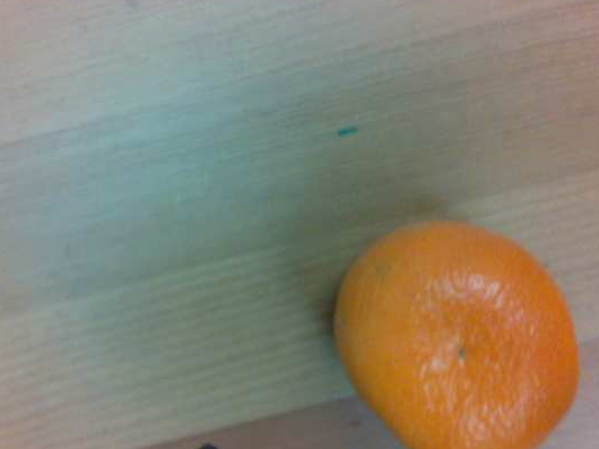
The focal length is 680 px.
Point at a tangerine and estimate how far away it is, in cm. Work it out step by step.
Location: (457, 339)
Edge pixels: (379, 416), (542, 266)
Apparent size = √((542 − 379)² + (416 − 266)²) = 222 px
True size ≈ 4.5 cm
Depth = focal length × true size ÷ apparent size = 680 × 4.5 ÷ 222 = 13.8 cm
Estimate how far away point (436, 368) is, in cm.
13.1
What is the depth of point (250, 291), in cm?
16.7
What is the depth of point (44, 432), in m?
0.169
